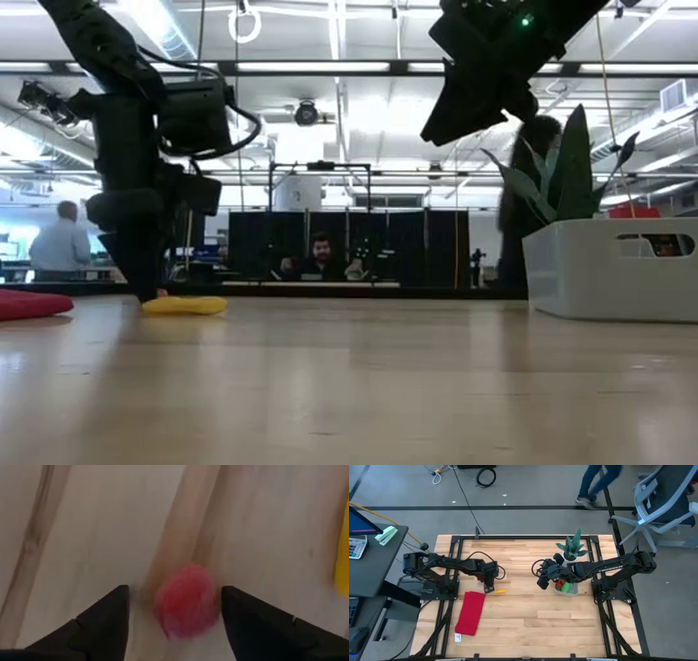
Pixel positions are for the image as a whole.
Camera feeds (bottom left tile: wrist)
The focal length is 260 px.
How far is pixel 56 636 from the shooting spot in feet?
0.204

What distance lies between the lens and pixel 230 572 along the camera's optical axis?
0.115 meters

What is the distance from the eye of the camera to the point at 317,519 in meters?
0.115

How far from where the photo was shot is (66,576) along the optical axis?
107 millimetres

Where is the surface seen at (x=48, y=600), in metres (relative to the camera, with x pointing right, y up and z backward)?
(-0.054, -0.016, -0.108)

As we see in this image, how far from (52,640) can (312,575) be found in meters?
0.108

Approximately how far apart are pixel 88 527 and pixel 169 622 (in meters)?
0.050

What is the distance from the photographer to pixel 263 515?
0.368 feet

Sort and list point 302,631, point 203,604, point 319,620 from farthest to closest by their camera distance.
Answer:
point 319,620 > point 203,604 > point 302,631

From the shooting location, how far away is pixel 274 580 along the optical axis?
4.64 inches

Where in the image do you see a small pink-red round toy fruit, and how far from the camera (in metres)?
(187, 602), 0.098 metres

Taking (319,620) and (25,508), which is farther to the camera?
(319,620)

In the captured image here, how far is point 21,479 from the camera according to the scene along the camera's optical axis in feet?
0.322

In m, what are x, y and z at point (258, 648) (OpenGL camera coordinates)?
(0.025, -0.025, -0.080)

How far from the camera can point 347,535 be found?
11.0 centimetres

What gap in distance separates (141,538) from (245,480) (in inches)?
1.94

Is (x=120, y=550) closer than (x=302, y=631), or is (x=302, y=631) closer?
(x=302, y=631)
